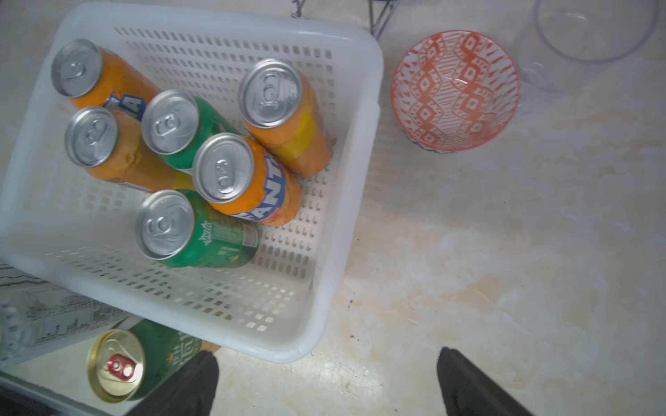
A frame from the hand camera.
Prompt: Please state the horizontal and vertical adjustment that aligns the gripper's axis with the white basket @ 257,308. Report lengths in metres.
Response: Move the gripper 0.068m left and 0.081m down.

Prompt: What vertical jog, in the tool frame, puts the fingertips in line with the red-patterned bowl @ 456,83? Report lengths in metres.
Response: It's 0.098m up in the gripper's frame.

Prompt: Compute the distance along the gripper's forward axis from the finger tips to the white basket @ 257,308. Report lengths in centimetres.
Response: Roughly 9.8cm.

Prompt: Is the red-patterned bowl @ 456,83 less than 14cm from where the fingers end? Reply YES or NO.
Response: NO

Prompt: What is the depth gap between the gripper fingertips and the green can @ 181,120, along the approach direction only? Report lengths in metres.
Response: 0.144m ahead.

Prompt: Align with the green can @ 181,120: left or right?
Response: Left, I think.

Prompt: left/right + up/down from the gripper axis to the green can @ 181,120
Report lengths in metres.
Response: Shift 0.125m left and 0.069m up.

